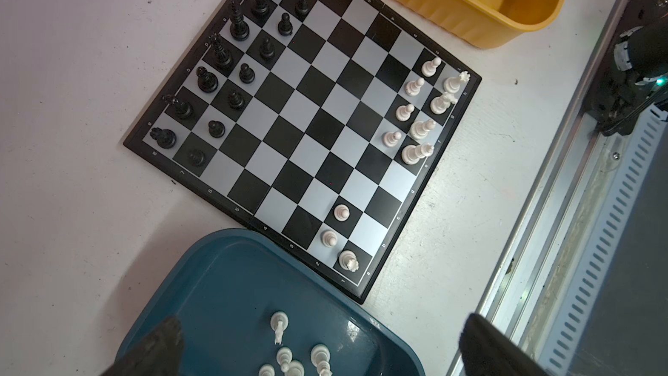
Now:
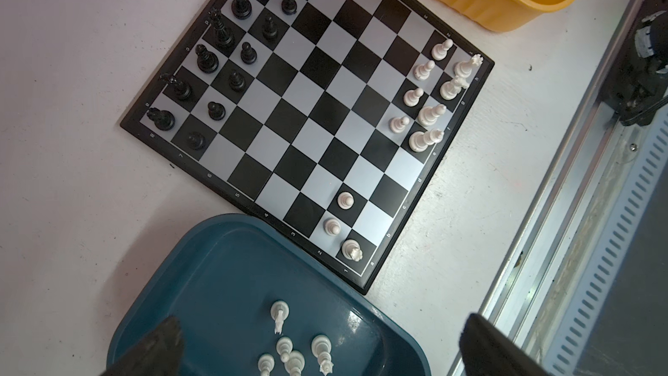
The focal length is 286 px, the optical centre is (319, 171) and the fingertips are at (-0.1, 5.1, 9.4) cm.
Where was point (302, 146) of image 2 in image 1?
[299, 161]
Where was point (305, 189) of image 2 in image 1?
[303, 203]
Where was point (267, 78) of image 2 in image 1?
[265, 96]
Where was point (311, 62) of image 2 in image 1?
[306, 81]
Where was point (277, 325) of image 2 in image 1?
[277, 336]
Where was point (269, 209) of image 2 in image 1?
[268, 223]
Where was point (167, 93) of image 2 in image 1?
[169, 112]
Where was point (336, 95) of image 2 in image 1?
[331, 111]
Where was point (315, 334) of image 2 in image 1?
[314, 343]
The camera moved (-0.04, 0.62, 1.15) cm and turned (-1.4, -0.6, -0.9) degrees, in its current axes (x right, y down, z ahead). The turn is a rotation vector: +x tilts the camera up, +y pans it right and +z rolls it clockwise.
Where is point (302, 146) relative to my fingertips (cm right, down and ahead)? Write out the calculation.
Same point in image 1: (299, 161)
Lens distortion: small
Corrected for the turn = (299, 161) rotated by (1.4, 0.6, 0.9) degrees = (302, 154)
Disparity in y = 154 - 146 = 8 px, too small to triangulate
Depth: about 28.9 cm
Right of the camera = (x - centre x) * depth / focal length = (302 - 319) * 28.9 / 286 = -1.7 cm
Down from the camera = (y - centre y) * depth / focal length = (146 - 171) * 28.9 / 286 = -2.5 cm
Offset = (right, down, depth) - fingertips = (-1.7, -2.5, 28.9) - (-0.1, 5.1, 9.4) = (-1.6, -7.6, 19.5) cm
If I closed now, would that point be between the fingertips? no
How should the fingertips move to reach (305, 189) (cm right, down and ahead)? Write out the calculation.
Same point in image 1: (303, 203)
Lens distortion: small
Corrected for the turn = (303, 203) rotated by (1.4, 0.6, 0.9) degrees = (306, 196)
Disparity in y = 196 - 189 = 7 px, too small to triangulate
Depth: about 28.7 cm
Right of the camera = (x - centre x) * depth / focal length = (305 - 319) * 28.7 / 286 = -1.4 cm
Down from the camera = (y - centre y) * depth / focal length = (189 - 171) * 28.7 / 286 = 1.8 cm
Offset = (right, down, depth) - fingertips = (-1.4, 1.8, 28.7) - (-0.1, 5.1, 9.4) = (-1.3, -3.3, 19.3) cm
If I closed now, would that point be between the fingertips? no
